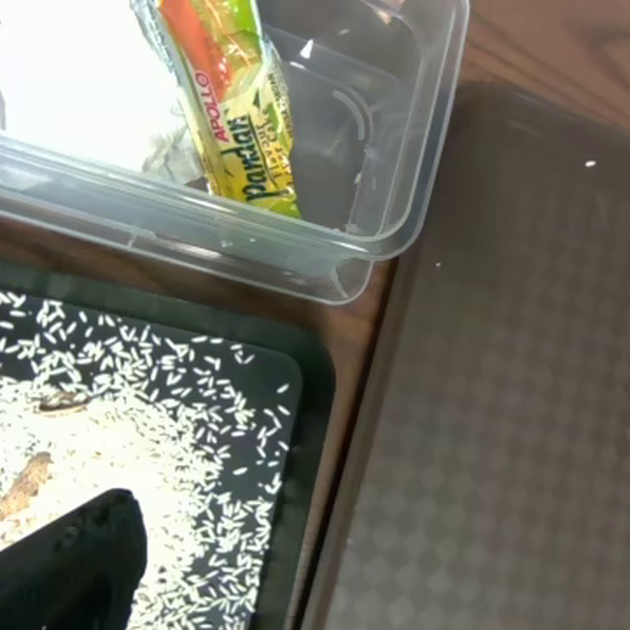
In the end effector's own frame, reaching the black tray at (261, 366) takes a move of 7cm to the left, 8cm down and 18cm forward.
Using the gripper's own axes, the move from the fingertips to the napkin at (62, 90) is 16cm to the left, 5cm up and 22cm forward.
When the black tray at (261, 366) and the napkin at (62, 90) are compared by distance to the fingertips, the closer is the black tray.
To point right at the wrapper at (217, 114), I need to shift 8cm to the left and 4cm up.
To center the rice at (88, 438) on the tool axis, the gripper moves 14cm to the left and 10cm down.
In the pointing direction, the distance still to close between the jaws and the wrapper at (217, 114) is 21cm.
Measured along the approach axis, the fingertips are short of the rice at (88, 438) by 14cm.
